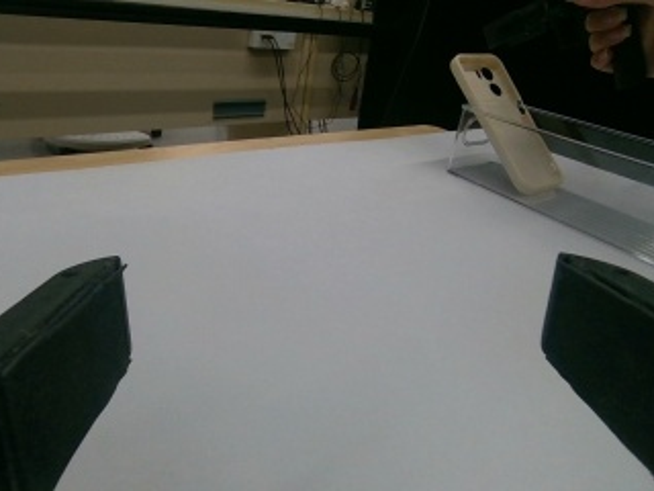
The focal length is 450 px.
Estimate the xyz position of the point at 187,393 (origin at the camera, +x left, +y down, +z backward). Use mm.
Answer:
(61, 64, -188)

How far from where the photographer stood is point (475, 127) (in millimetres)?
485

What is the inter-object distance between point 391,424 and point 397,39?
1.455 m

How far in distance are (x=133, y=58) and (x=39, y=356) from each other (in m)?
1.455

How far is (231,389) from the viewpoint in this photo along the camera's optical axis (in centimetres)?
19.4

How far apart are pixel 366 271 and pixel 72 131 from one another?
51.88 inches

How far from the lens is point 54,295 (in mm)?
71

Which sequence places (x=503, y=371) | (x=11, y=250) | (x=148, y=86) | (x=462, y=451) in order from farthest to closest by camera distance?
(x=148, y=86) → (x=11, y=250) → (x=503, y=371) → (x=462, y=451)

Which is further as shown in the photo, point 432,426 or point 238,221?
point 238,221

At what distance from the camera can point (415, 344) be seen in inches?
9.52

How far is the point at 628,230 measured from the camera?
0.427 m

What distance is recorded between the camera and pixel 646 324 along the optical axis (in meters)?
0.074

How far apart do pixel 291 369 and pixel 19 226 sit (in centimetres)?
21.4

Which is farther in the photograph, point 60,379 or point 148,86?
point 148,86

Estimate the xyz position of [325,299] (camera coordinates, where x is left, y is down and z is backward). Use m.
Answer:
(0.001, 0.032, -0.264)

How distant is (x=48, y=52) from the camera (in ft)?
3.737

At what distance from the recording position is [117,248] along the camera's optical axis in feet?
0.908
